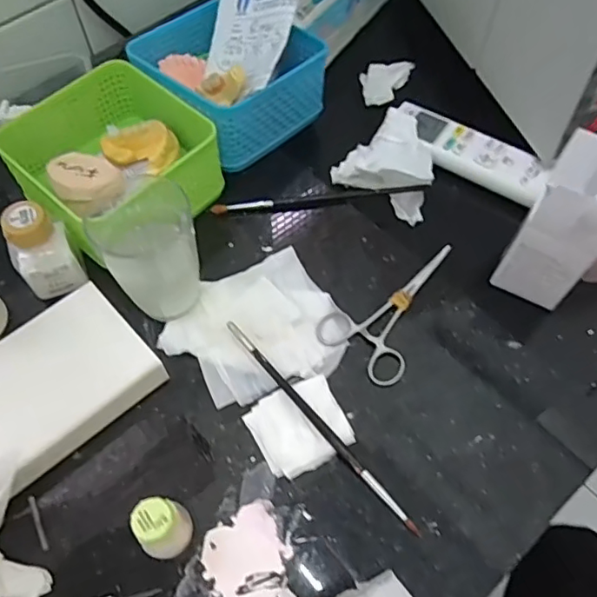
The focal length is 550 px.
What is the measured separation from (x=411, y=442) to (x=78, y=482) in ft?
0.733

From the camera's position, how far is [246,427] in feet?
1.205

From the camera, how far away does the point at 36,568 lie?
1.030 feet

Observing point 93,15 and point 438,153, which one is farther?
point 93,15

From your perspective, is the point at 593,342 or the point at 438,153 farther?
the point at 438,153

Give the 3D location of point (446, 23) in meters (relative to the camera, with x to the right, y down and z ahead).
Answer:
(0.143, -0.266, 0.566)

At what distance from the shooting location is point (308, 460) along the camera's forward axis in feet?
1.160

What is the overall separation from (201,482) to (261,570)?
6.7 cm

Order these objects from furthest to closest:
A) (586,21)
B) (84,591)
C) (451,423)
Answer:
(586,21) > (451,423) > (84,591)

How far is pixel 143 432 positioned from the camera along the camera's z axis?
0.369m

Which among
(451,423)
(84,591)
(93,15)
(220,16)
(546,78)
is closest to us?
(84,591)

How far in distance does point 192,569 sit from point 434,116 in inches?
17.13

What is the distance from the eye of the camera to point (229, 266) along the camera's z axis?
17.32 inches

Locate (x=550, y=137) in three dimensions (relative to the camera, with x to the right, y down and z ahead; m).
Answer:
(0.207, -0.130, 0.471)

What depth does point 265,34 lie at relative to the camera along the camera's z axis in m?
0.494

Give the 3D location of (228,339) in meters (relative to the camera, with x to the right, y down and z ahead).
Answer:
(-0.051, 0.031, 0.398)

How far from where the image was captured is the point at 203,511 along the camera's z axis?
34.0cm

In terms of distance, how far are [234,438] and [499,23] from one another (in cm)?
41.1

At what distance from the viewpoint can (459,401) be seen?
14.98 inches

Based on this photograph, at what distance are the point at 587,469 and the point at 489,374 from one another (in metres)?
0.086

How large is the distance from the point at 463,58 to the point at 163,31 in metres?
0.281

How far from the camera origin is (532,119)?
0.486m

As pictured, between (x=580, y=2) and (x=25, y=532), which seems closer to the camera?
(x=25, y=532)
